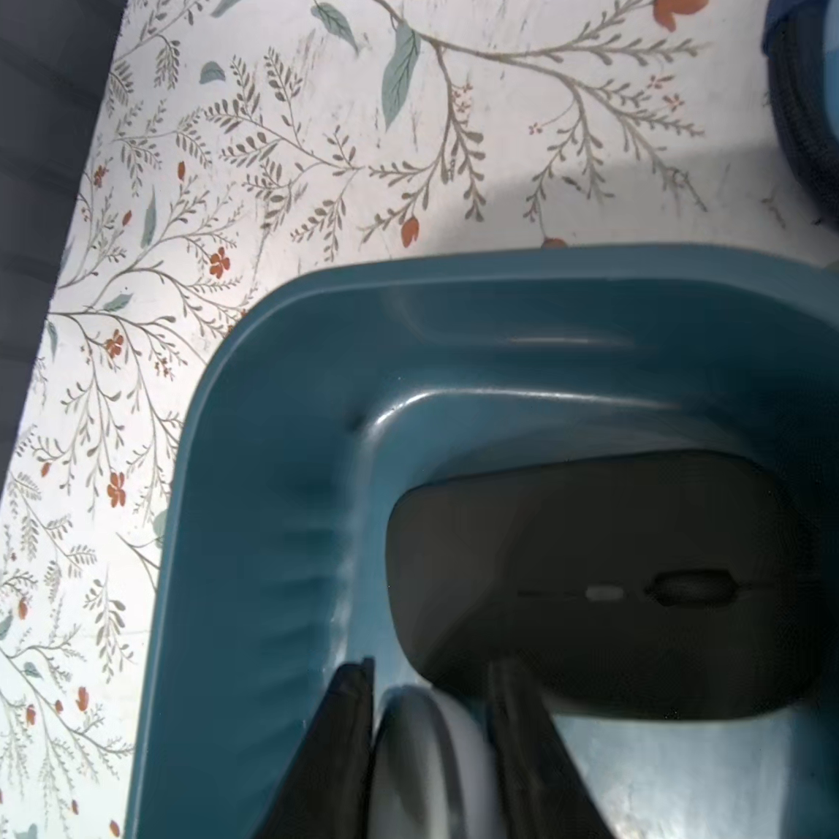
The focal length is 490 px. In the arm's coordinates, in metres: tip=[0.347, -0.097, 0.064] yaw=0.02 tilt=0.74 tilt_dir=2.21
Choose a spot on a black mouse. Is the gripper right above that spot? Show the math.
Black mouse: at (631, 571)
Spot straight below the gripper: (491, 630)
Gap right in the picture: about 0.034 m
Gap up in the picture: about 0.016 m
Picture right, in the arm's axes = (cos(yaw), sin(yaw)) = (cos(0.02), sin(0.02)) = (1.000, 0.020)
Picture up, in the arm's axes = (-sin(yaw), cos(yaw)) = (-0.020, 1.000)
Move = gap right * picture right + gap up * picture up = 0.034 * (1.000, 0.020) + 0.016 * (-0.020, 1.000) = (0.034, 0.017) m
Target = tip + move = (0.347, -0.097) + (0.034, 0.017) = (0.381, -0.080) m
Length of the move = sqrt(0.034^2 + 0.017^2) = 0.038 m
Lined up (within 0.02 m)? 0.038 >= 0.02, so no
